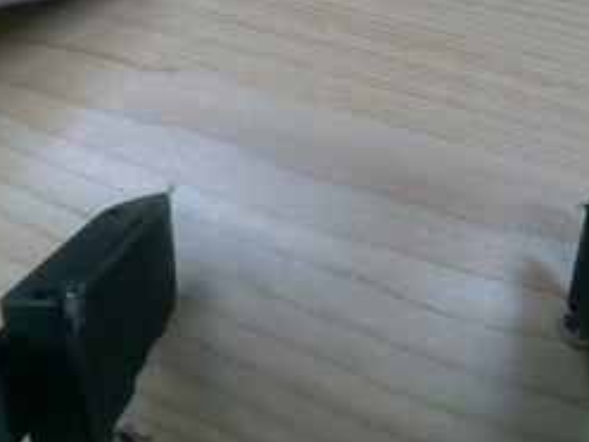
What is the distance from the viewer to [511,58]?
0.128m

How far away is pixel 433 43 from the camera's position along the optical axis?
0.131 meters

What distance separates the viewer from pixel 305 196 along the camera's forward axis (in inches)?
4.45

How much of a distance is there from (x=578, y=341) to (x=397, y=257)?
37mm

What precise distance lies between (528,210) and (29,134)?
11.5 centimetres

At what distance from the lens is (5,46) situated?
137mm

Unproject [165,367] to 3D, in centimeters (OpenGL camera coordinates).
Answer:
(-2.4, -2.7, -9.8)

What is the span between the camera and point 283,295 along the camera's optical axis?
103 millimetres

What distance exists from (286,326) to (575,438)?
55 millimetres

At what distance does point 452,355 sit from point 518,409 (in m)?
0.015

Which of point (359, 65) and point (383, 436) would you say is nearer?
point (383, 436)

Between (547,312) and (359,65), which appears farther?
(359,65)

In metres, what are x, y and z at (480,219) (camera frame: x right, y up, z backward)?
(0.040, 0.000, -0.108)

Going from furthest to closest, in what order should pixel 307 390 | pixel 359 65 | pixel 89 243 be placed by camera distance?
1. pixel 359 65
2. pixel 307 390
3. pixel 89 243

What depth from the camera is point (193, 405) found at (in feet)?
0.312

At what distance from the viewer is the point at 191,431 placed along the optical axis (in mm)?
93

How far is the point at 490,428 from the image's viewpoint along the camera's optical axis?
9.0 centimetres

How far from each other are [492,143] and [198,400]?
0.084m

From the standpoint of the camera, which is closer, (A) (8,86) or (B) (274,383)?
(B) (274,383)

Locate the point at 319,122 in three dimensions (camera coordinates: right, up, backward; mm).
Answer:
(6, 23, -121)

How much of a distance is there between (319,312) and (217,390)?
0.024 m

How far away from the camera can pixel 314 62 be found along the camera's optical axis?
0.130 m

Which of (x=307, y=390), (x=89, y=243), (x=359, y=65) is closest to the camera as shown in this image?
(x=89, y=243)
